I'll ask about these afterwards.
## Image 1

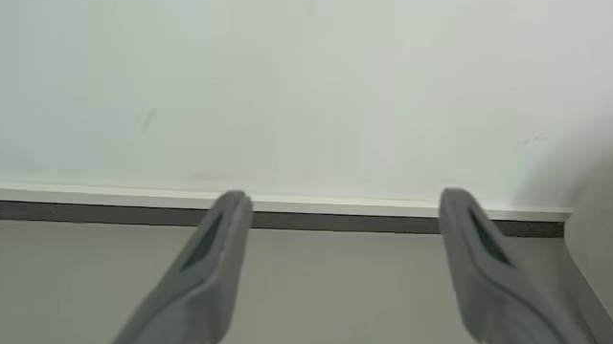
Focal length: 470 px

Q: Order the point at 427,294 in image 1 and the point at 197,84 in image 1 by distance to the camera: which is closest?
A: point at 197,84 in image 1
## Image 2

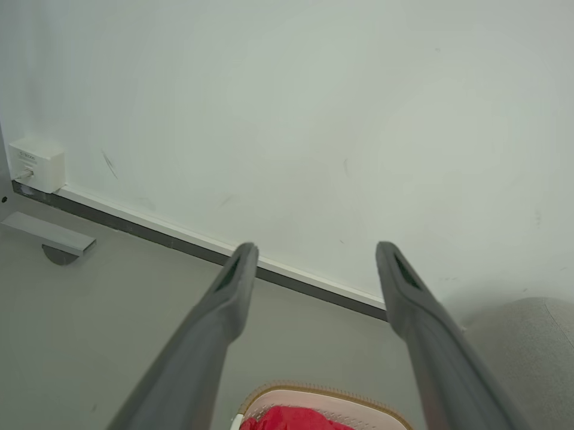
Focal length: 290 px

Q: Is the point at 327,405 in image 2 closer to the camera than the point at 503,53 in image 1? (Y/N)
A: Y
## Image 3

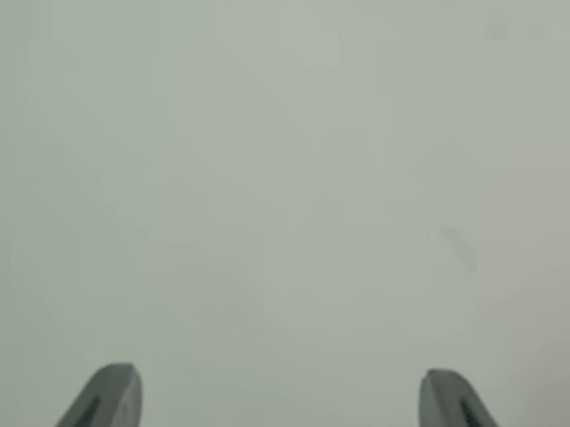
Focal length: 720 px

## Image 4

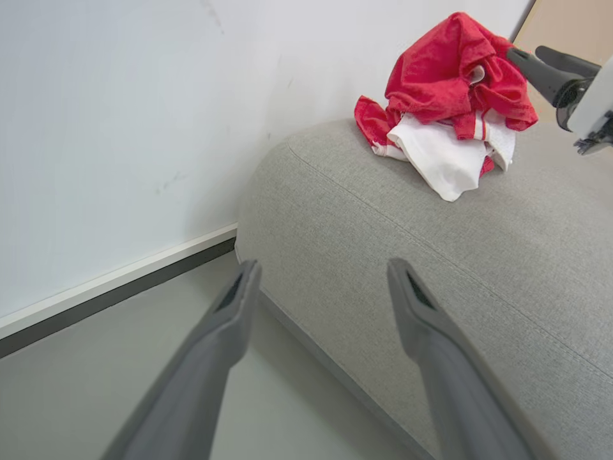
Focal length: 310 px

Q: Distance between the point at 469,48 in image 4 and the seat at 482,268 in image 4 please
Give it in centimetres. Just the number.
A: 24.0
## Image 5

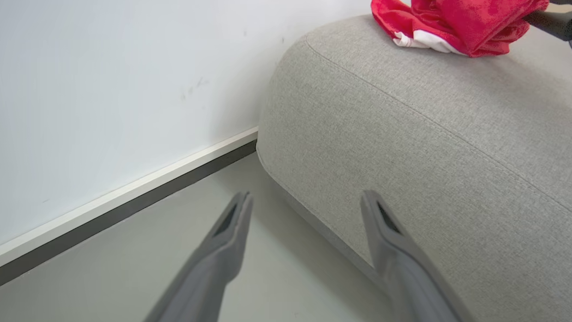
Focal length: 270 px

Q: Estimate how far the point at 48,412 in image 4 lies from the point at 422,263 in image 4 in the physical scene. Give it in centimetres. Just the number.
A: 50.7
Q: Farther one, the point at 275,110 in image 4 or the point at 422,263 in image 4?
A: point at 275,110 in image 4
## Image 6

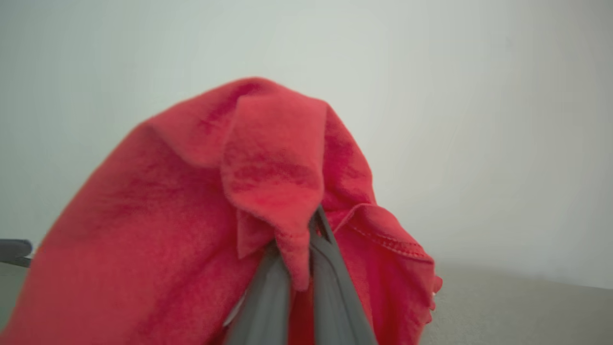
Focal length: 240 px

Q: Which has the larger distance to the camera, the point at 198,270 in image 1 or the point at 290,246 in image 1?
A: point at 290,246 in image 1
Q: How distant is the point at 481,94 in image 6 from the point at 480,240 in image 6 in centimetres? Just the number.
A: 34.2
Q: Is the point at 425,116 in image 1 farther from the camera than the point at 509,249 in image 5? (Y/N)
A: Y
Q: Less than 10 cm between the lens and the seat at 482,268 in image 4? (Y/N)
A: N
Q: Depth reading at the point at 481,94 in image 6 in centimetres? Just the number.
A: 50.1
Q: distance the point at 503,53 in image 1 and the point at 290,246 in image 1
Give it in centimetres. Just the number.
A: 43.9
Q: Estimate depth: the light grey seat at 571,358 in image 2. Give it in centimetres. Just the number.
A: 42.3
